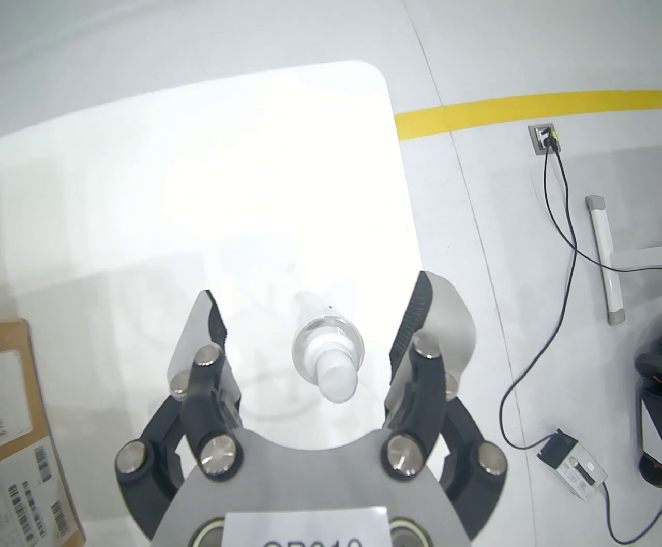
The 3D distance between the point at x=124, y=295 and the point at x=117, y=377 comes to 0.07 m.
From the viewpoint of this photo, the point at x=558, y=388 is 0.81 m away.
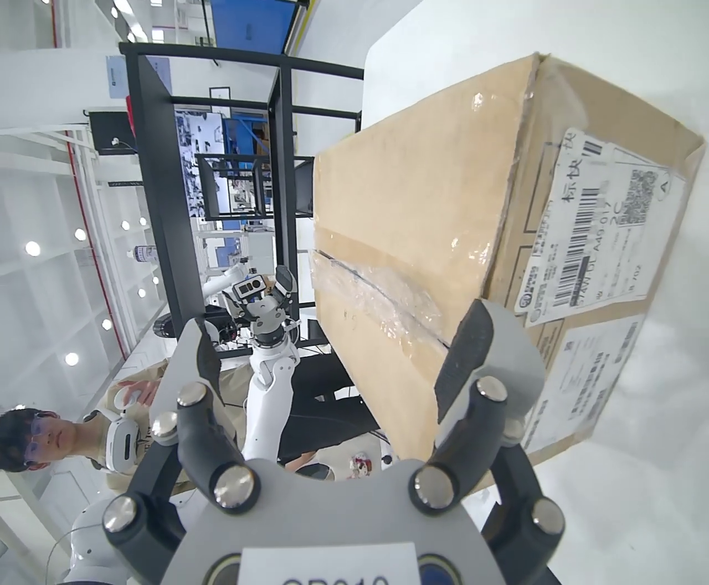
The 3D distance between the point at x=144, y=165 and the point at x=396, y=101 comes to 0.57 m.
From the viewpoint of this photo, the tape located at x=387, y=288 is 0.20 m away.
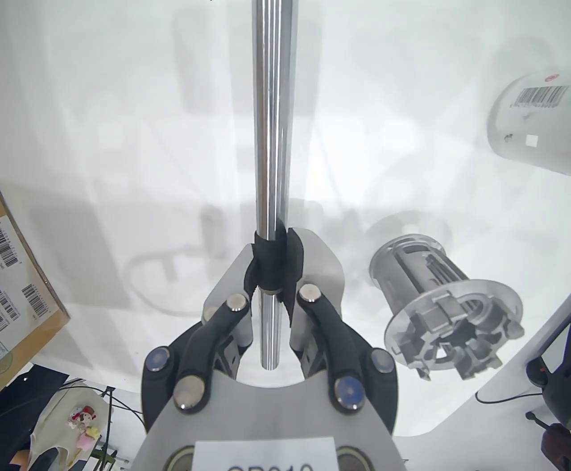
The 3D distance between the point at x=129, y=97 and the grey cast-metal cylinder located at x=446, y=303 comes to 0.18 m.
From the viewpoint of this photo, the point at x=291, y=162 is 0.12 m away.
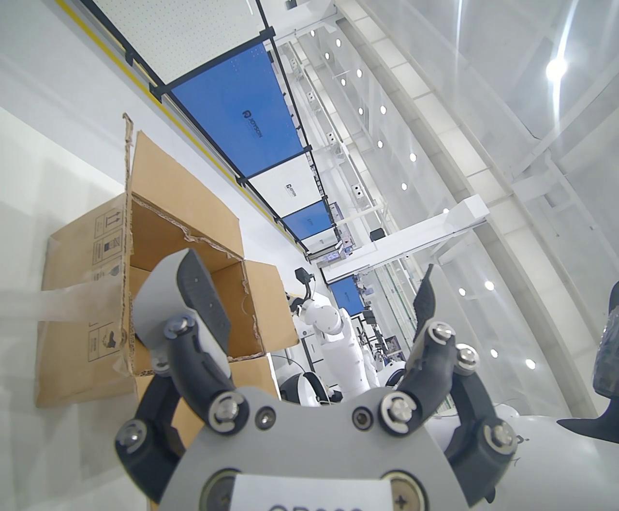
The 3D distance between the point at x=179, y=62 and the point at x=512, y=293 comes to 6.58 m.
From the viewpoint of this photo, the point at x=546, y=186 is 3.83 m away.
